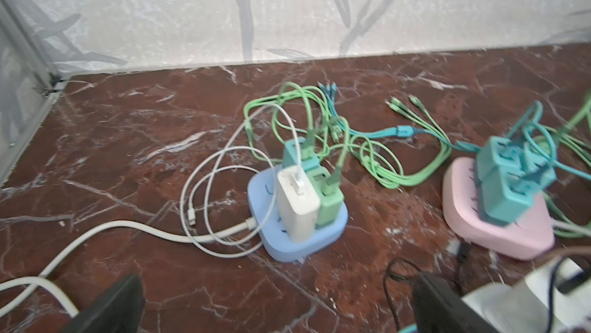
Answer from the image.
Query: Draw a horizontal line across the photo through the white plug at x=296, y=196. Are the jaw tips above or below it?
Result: The jaw tips appear below the white plug at x=296, y=196 in the photo.
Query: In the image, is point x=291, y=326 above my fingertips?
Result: No.
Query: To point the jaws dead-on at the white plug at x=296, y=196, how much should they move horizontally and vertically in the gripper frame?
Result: Go 20 mm right and 68 mm down.
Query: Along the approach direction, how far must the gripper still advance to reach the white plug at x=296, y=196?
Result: About 132 mm, forward only.
